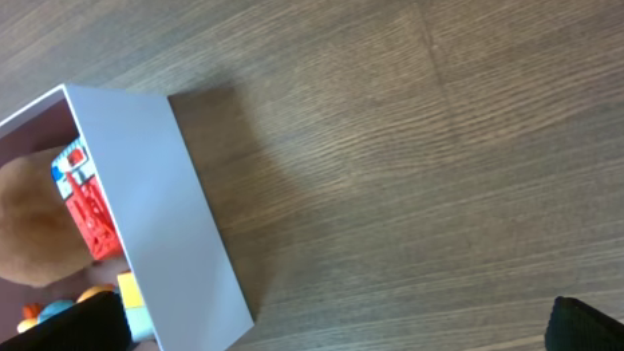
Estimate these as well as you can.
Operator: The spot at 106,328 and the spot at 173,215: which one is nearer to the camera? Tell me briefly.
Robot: Going with the spot at 106,328.
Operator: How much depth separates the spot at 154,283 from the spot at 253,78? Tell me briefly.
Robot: Just about 2.1 inches.
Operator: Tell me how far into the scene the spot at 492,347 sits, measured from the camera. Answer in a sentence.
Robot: I'd say 10.8 inches.
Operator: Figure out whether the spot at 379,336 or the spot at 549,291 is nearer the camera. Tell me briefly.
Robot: Looks like the spot at 549,291.
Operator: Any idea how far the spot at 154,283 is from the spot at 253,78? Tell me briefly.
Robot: About 6.0 inches, straight-line.
